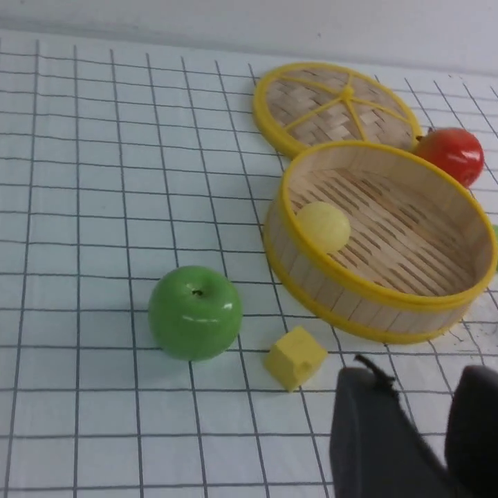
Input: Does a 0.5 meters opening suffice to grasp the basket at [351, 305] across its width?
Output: Yes
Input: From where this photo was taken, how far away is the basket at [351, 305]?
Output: 22 inches
